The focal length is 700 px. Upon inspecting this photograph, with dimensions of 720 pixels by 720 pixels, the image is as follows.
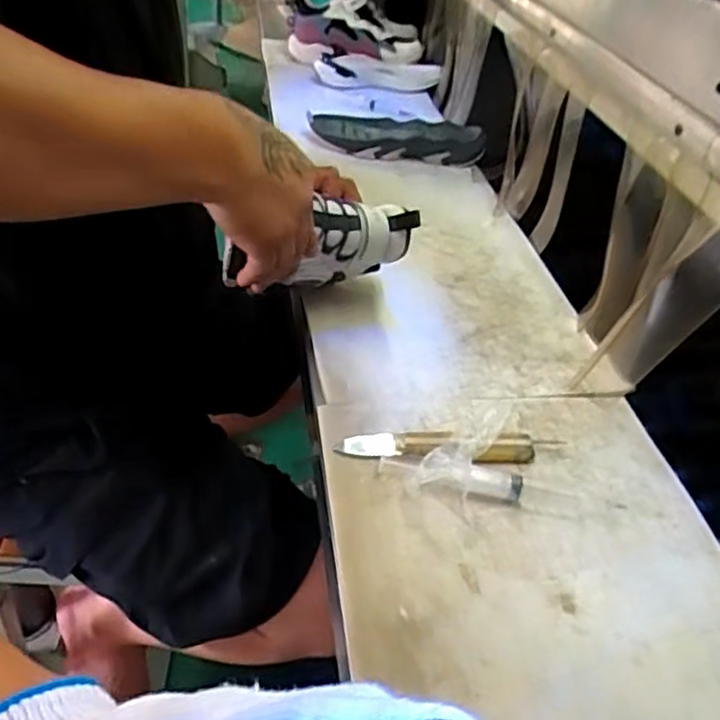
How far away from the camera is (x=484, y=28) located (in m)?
1.138

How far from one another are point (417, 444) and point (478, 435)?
2.07 inches

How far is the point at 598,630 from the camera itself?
477mm

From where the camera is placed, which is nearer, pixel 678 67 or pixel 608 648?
pixel 608 648

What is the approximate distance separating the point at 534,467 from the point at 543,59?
1.852 feet

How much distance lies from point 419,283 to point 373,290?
2.81 inches

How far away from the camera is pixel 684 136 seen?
60.4 centimetres

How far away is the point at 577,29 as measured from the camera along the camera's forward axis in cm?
86.2

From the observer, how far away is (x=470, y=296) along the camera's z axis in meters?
0.814

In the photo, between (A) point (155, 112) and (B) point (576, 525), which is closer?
(A) point (155, 112)

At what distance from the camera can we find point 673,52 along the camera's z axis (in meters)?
0.632

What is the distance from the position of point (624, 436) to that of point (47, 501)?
1.795 feet

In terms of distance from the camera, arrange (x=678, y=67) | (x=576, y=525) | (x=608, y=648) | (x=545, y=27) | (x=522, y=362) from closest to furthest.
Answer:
1. (x=608, y=648)
2. (x=576, y=525)
3. (x=678, y=67)
4. (x=522, y=362)
5. (x=545, y=27)

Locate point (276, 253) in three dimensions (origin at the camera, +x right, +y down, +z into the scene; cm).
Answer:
(-6.5, -8.3, 54.7)

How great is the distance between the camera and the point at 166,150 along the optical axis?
430 millimetres

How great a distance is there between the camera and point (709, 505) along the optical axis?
64.0cm

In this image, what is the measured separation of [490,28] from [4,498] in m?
0.967

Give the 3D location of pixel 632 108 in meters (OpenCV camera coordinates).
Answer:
(0.268, -0.247, 0.687)

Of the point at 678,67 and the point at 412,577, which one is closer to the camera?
the point at 412,577

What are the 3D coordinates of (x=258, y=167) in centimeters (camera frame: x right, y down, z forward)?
(-7.0, -13.3, 48.5)

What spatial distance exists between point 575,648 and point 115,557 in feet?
1.392

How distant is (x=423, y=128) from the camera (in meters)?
1.138

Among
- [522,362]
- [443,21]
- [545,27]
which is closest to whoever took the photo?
[522,362]
